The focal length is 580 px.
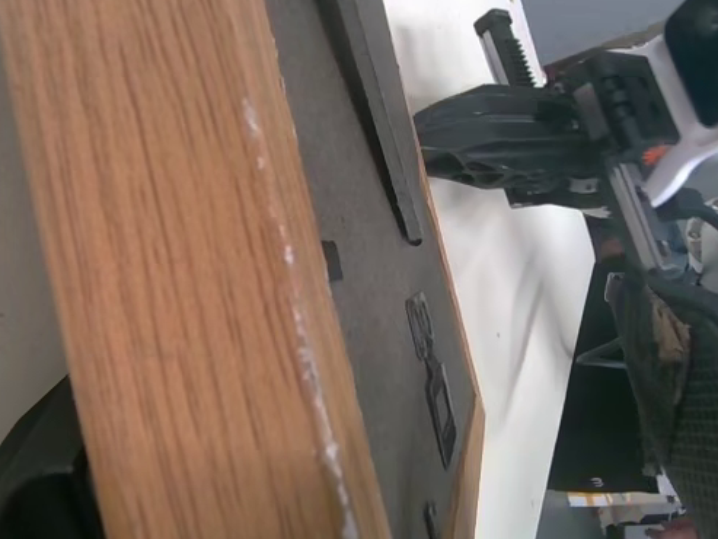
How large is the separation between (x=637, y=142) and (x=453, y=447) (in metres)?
0.119

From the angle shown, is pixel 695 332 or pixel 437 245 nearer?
pixel 695 332

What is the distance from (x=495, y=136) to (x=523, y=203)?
5.3 cm

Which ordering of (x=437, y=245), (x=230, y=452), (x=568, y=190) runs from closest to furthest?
(x=230, y=452), (x=437, y=245), (x=568, y=190)

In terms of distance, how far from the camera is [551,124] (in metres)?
0.193

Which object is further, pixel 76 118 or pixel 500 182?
pixel 500 182

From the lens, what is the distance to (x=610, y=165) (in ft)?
0.637

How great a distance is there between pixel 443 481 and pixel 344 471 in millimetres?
78

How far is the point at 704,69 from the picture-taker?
0.169 m

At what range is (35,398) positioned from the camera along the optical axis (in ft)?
0.254

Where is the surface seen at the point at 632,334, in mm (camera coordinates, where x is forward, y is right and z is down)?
(89, 43, 10)

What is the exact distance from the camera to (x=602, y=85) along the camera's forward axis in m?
0.189

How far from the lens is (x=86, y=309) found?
0.057 metres

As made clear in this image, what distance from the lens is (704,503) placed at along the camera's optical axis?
0.253ft

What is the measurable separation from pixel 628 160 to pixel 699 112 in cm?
2.6

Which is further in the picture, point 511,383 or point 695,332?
point 511,383

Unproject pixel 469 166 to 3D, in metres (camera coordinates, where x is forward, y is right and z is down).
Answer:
(0.188, 0.037, -0.034)

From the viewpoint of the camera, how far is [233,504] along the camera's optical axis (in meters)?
0.056

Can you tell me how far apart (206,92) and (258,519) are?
0.041m

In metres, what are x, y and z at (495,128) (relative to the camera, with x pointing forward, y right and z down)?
(0.186, 0.045, -0.046)

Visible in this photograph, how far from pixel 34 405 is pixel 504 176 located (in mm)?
159

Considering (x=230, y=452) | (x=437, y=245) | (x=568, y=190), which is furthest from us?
(x=568, y=190)

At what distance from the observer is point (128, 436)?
0.187 ft
